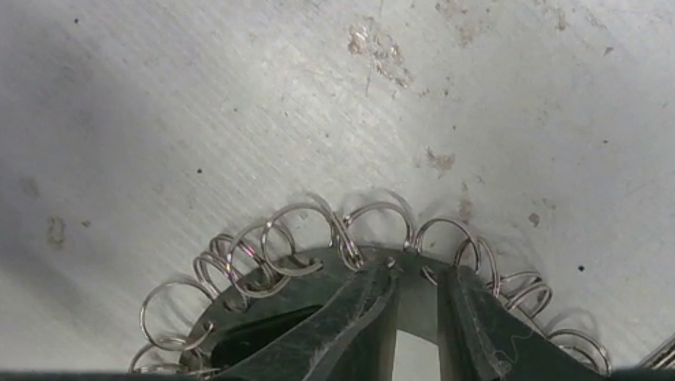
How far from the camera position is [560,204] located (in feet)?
0.541

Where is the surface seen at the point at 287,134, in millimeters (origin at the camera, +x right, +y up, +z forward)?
(-14, 16, 178)

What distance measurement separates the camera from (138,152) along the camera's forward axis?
19.1cm

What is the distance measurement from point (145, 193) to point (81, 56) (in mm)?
44

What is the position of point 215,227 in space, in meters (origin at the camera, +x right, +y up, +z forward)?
(-0.037, -0.012, 0.194)

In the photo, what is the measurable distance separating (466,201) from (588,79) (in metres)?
0.048

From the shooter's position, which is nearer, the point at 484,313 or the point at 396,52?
the point at 484,313

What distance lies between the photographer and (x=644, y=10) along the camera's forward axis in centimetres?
14.4

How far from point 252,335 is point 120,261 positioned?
0.050 m

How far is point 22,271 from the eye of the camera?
0.710 feet

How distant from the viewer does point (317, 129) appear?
175 millimetres

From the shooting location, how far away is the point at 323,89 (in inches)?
6.74

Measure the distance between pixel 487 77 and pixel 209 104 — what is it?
0.265ft

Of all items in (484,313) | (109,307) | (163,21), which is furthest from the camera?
(109,307)

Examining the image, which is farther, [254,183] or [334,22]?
[254,183]

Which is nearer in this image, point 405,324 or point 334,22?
point 334,22

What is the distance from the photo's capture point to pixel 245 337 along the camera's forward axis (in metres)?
0.198

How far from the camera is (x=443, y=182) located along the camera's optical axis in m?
0.171

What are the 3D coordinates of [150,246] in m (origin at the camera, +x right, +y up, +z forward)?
(-0.059, -0.018, 0.201)

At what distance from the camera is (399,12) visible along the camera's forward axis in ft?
0.522

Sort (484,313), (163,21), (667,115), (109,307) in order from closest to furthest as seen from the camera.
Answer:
(484,313)
(667,115)
(163,21)
(109,307)

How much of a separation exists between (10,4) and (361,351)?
0.151 m

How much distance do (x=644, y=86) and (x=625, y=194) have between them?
0.031 metres
